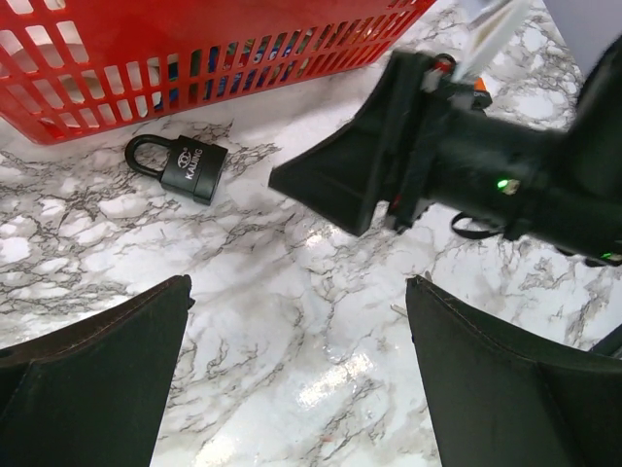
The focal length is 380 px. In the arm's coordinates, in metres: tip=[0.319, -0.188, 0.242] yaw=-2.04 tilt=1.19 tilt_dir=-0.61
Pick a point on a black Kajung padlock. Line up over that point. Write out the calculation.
Black Kajung padlock: pixel (195, 162)
Spot straight below the gripper: (229, 324)
Error right in the picture ≈ -0.042 m
Error up in the picture ≈ 0.142 m
Picture right, in the arm's axes = (cos(yaw), sin(yaw)) = (cos(-2.04), sin(-2.04)) = (-0.452, -0.892)
Picture up, in the arm's axes = (-sin(yaw), cos(yaw)) = (0.892, -0.452)
Move = error right × picture right + error up × picture up = -0.042 × (-0.452, -0.892) + 0.142 × (0.892, -0.452) = (0.146, -0.027) m
Target = tip + move = (0.319, -0.188) + (0.146, -0.027) = (0.465, -0.215) m
Length of the move = √(0.146² + (-0.027)²) = 0.148 m
Lined up before the move (within 0.02 m)? 0.148 ≥ 0.02, so no
